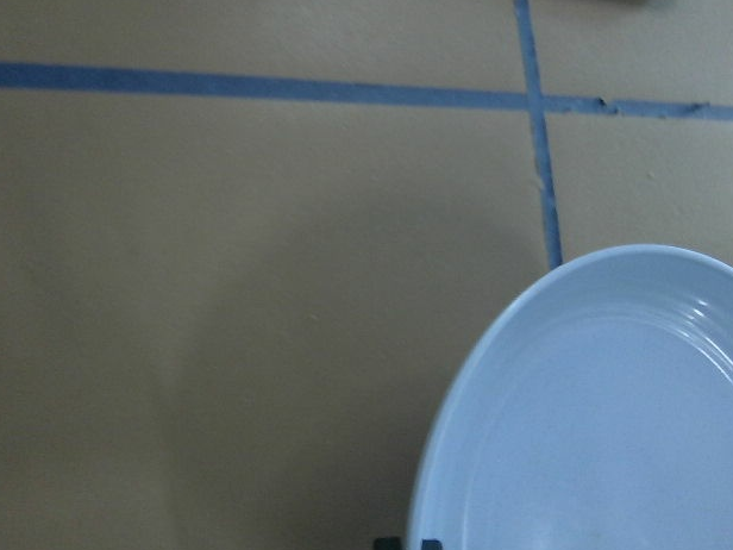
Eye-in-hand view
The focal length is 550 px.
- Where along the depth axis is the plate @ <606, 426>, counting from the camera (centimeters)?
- 20.4 cm.
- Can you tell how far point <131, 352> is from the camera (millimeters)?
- 216 mm.
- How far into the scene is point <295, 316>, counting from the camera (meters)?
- 0.243 m.
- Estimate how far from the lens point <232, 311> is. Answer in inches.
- 9.2 in.
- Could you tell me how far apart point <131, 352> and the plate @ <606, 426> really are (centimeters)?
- 18.2 cm.
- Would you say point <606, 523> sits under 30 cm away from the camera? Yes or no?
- Yes.
